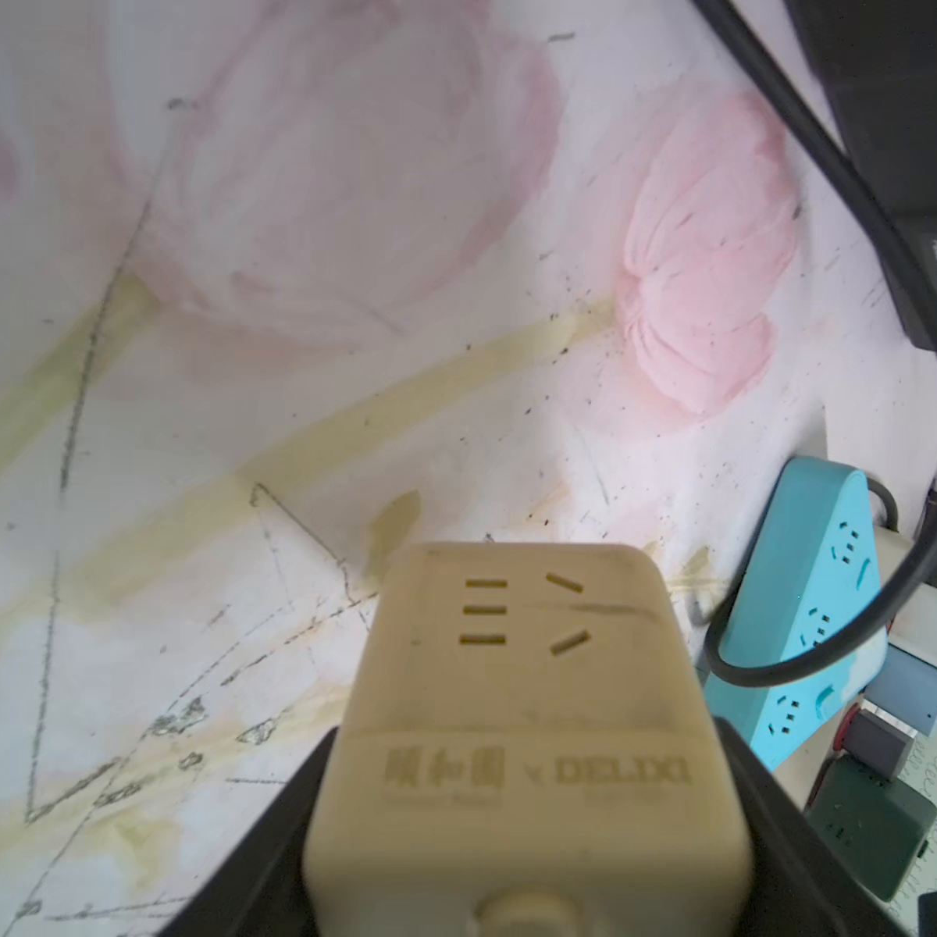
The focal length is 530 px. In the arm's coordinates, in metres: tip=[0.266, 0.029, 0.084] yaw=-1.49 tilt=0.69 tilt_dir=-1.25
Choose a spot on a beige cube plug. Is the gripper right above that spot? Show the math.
Beige cube plug: pixel (532, 713)
Spot straight below the gripper: (370, 586)
Gap right in the picture ≈ -0.008 m, ignoring height (the point only appears right of the landing spot because of the viewpoint)
Gap up in the picture ≈ 0.022 m, ignoring height (the point only appears below the landing spot because of the viewpoint)
Picture right, in the arm's axes = (cos(yaw), sin(yaw)) = (cos(-1.49), sin(-1.49)) = (0.081, -0.997)
Picture up, in the arm's axes = (-sin(yaw), cos(yaw)) = (0.997, 0.081)
Move = gap right · picture right + gap up · picture up = -0.008 · (0.081, -0.997) + 0.022 · (0.997, 0.081) = (0.021, 0.010) m
Target = tip + move = (0.266, 0.029) + (0.021, 0.010) = (0.287, 0.039) m
Length of the move = √(0.021² + 0.010²) = 0.023 m
Lined up (within 0.02 m)? 0.023 ≥ 0.02, so no
